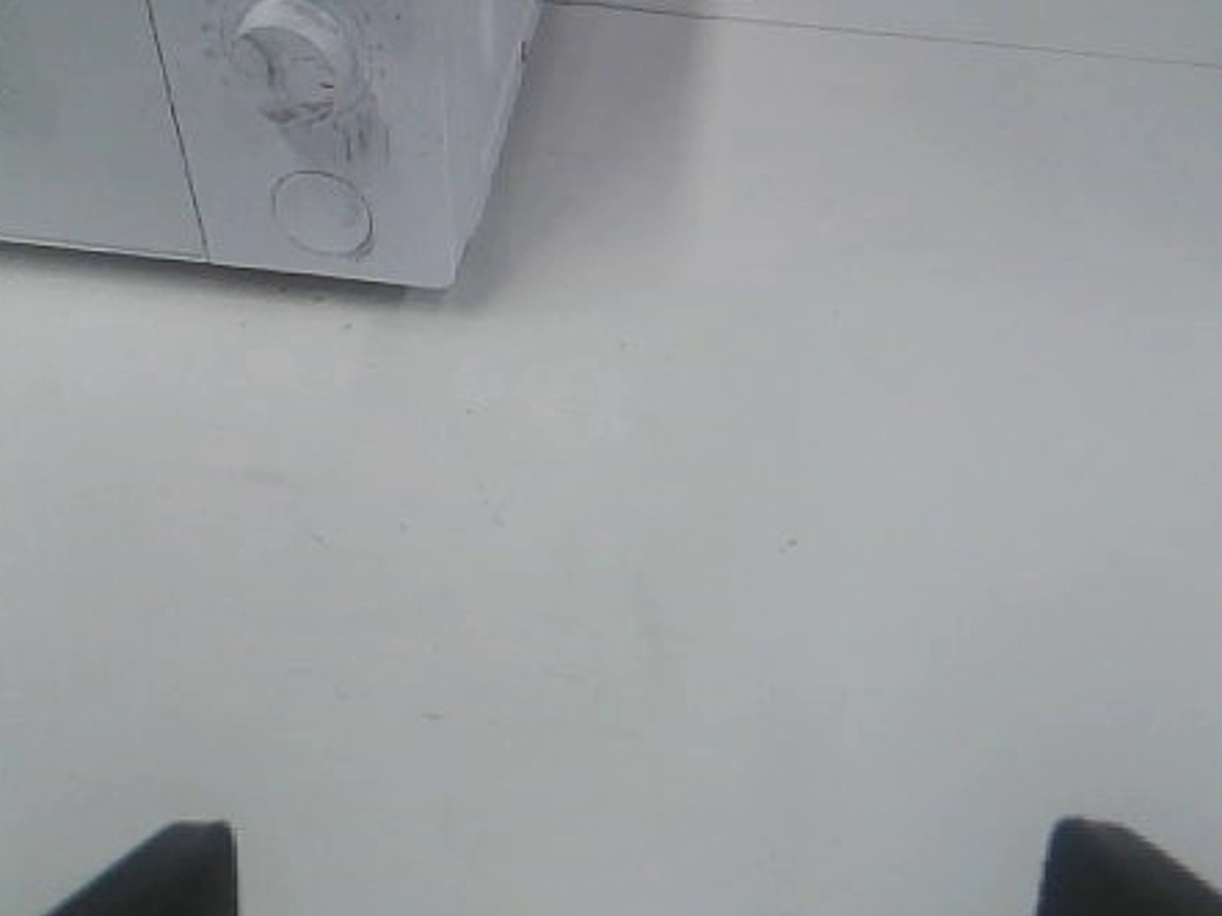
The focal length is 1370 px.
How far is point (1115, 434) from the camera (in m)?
0.510
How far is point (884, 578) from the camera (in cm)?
45.9
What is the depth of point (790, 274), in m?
0.560
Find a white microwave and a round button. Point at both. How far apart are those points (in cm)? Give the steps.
White microwave: pixel (277, 111), depth: about 44.5 cm
Round button: pixel (321, 208), depth: about 49.3 cm
Difference in the image plane: about 1.9 cm
Depth difference = 49.3 - 44.5 = 4.8 cm
Straight-line distance = sqrt(difference in the image plane^2 + depth difference^2) = sqrt(1.9^2 + 4.8^2) = 5.2 cm
